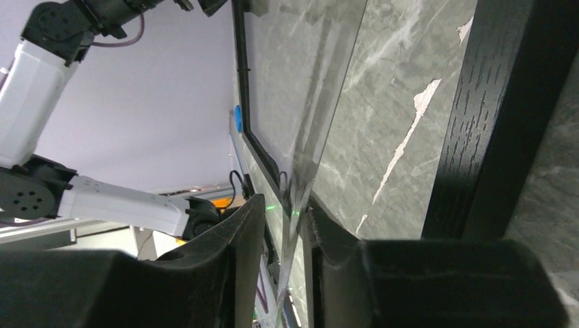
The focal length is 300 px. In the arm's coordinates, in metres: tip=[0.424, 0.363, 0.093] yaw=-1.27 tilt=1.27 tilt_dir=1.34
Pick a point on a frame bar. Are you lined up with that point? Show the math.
Frame bar: at (505, 116)
Where the gripper would land if it went straight down: (408, 179)
Offset right in the picture: about 0.064 m
Offset up in the picture: about 0.051 m
Picture right, in the arm's axes = (cos(yaw), sin(yaw)) = (cos(-1.27), sin(-1.27)) = (0.296, -0.955)
Picture up, in the arm's axes = (-sin(yaw), cos(yaw)) = (0.955, 0.296)
Move = offset right * picture right + offset up * picture up = 0.064 * (0.296, -0.955) + 0.051 * (0.955, 0.296) = (0.068, -0.046) m
New position = tip + move = (0.424, 0.363) + (0.068, -0.046) = (0.492, 0.317) m
Distance to move = sqrt(0.068^2 + (-0.046)^2) = 0.082 m
Lined up (within 0.02 m)? 0.082 >= 0.02, so no
